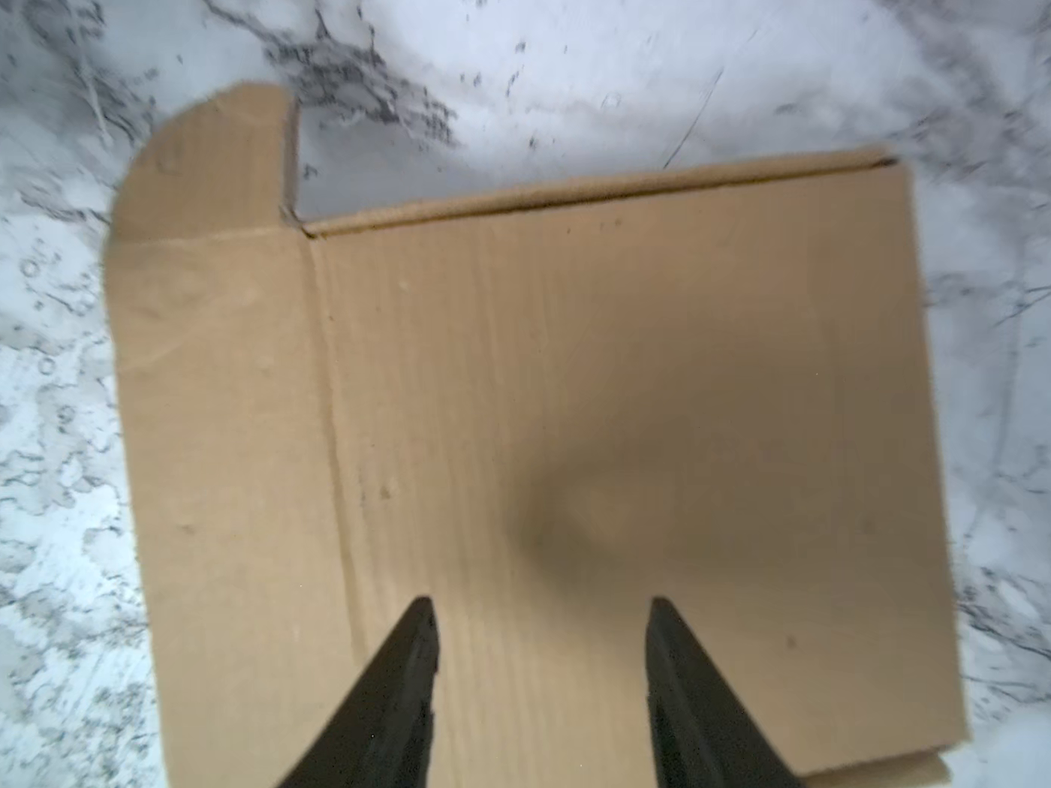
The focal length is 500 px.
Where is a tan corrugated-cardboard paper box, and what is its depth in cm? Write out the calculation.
Location: (549, 379)
Edges: (128, 478), (931, 395)
Span in the image = √((931 − 128)² + (478 − 395)²) = 807 px
True span ≈ 20.2 cm
Distance from the camera = focal length × true span ÷ span in the image = 500 × 20.2 ÷ 807 = 12.5 cm
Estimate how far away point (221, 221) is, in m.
0.121
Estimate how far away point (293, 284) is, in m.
0.122
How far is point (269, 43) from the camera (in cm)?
17.9
